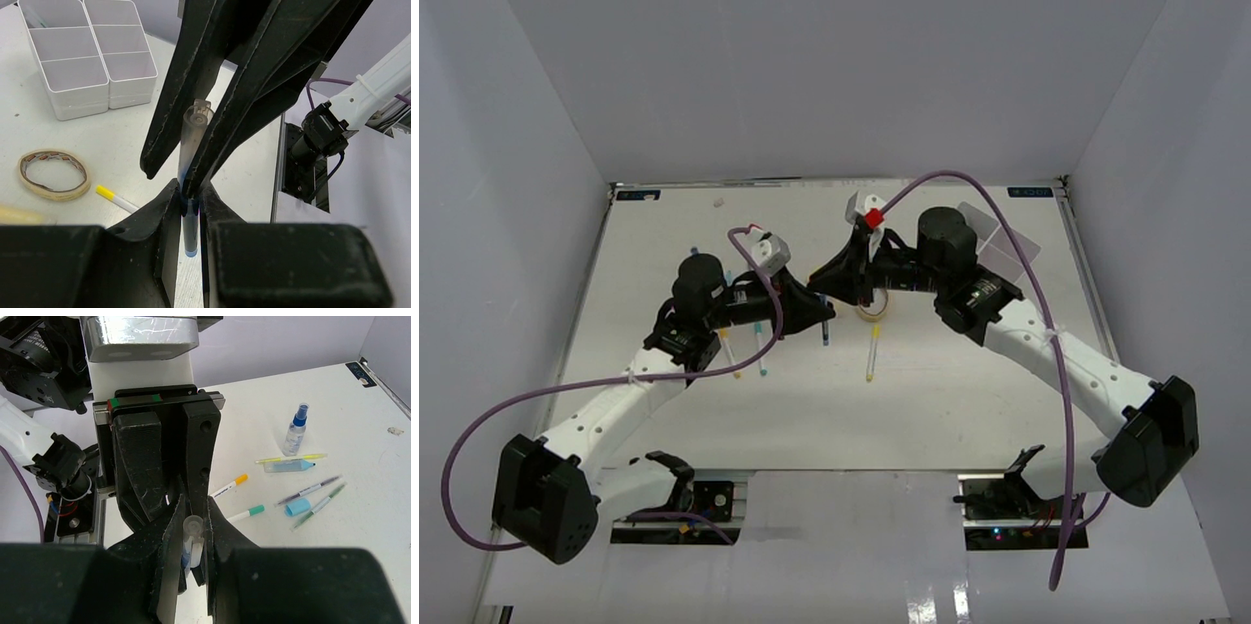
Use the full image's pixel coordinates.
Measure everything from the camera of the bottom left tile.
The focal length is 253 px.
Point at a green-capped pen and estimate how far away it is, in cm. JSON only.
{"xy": [247, 513], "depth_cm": 47.0}
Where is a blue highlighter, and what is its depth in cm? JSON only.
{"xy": [289, 466], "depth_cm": 51.7}
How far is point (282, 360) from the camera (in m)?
0.717
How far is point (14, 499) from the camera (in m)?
0.538
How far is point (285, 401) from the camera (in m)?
0.622
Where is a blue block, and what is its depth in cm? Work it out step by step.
Location: (299, 507)
Endpoints: (285, 512), (309, 502)
Apparent size = √((309 - 285)² + (512 - 502)²) = 26 px
Actual size ≈ 4.8 cm
Distance = focal length × actual size / apparent size = 253 × 4.8 / 26 = 46.7 cm
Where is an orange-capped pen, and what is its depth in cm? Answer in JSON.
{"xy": [228, 485], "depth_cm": 50.5}
